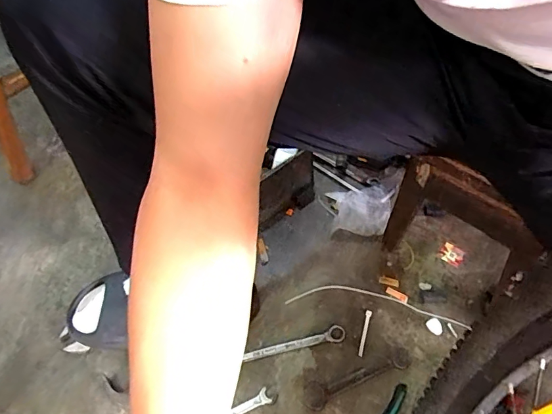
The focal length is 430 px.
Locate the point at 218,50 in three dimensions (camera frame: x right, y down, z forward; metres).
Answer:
(-0.034, -0.093, 0.255)

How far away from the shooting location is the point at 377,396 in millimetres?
593

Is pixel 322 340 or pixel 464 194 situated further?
pixel 322 340

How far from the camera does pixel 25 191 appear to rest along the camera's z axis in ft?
2.87

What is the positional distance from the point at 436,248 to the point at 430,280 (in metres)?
0.07

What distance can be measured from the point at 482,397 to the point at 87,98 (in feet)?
1.38

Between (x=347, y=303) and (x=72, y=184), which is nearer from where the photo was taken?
(x=347, y=303)

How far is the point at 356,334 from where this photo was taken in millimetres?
650

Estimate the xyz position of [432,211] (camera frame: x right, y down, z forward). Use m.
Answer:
(0.280, 0.008, 0.766)

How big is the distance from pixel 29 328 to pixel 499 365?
67.3cm

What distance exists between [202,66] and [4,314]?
65.6cm

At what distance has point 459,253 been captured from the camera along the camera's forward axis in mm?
723

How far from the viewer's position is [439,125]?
386mm

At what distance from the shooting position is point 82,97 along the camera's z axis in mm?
314

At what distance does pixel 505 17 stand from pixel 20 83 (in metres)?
0.85

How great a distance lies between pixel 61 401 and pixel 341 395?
15.89 inches

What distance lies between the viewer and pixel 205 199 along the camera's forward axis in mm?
294

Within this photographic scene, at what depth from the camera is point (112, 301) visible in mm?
617

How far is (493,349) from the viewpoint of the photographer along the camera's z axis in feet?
1.26

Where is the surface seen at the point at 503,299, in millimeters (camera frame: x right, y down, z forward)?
(203, 82, 381)

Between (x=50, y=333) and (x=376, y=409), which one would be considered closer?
(x=376, y=409)

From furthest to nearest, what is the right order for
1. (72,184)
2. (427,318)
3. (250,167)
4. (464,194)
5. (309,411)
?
(72,184)
(427,318)
(309,411)
(464,194)
(250,167)

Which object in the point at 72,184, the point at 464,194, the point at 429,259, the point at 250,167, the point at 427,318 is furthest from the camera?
the point at 72,184
